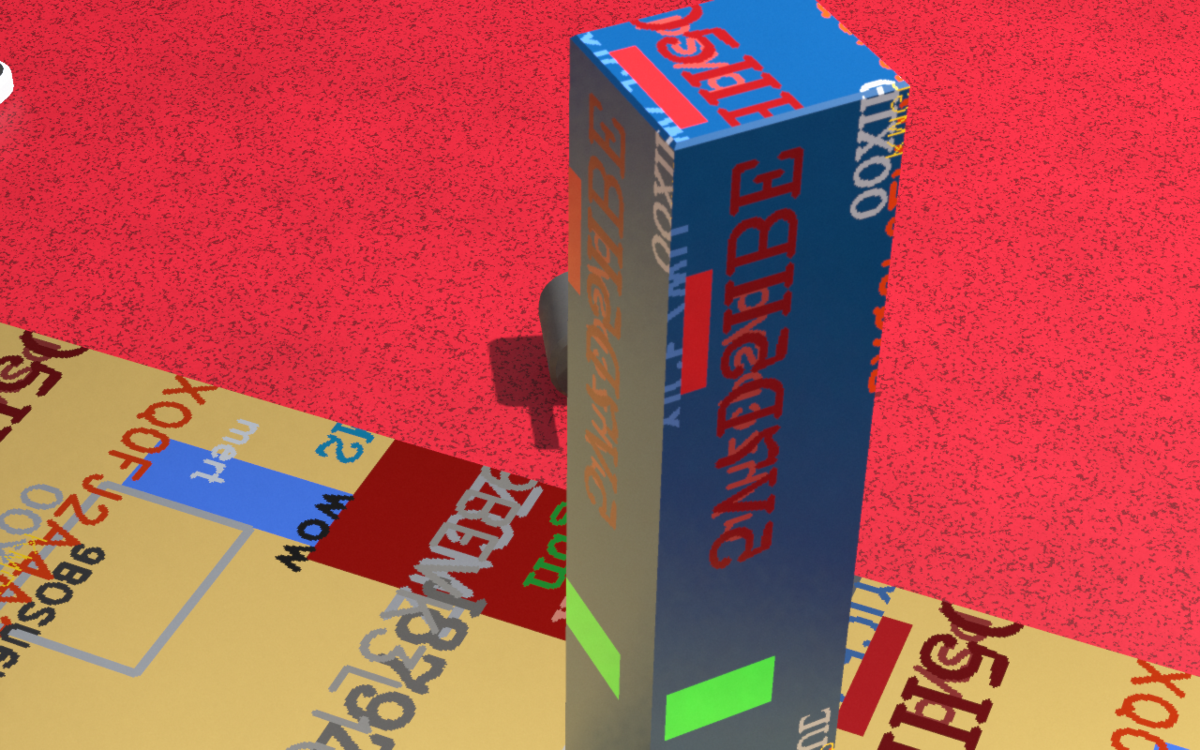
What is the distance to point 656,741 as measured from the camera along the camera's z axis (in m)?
0.440

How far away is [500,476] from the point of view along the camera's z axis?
0.600 meters

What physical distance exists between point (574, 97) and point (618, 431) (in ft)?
0.200

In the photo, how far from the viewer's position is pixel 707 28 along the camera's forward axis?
0.381m

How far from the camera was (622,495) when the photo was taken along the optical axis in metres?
0.417

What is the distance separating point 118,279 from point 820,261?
0.327 meters

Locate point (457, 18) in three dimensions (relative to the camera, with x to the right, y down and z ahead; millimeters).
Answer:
(-47, -117, 775)

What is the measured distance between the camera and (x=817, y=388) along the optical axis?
1.320 ft

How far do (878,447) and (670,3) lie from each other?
229 mm

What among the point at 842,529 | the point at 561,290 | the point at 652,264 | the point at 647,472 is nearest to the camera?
the point at 652,264

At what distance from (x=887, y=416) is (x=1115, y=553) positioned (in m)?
0.073

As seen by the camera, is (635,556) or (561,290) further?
(561,290)

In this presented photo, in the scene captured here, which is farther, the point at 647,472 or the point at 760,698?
the point at 760,698

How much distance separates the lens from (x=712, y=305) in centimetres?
37.9

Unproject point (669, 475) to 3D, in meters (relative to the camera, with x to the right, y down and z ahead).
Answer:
(0.012, 0.017, 0.398)

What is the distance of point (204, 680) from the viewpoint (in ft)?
1.787

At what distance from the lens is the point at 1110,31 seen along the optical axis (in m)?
0.774

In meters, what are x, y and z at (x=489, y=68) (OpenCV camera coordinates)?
(-0.035, -0.098, 0.751)

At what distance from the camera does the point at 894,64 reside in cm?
75.7

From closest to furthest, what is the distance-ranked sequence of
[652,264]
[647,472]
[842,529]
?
[652,264]
[647,472]
[842,529]

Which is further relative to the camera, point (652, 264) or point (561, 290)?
point (561, 290)

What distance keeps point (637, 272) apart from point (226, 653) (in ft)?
0.690

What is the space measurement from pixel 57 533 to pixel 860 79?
288 millimetres
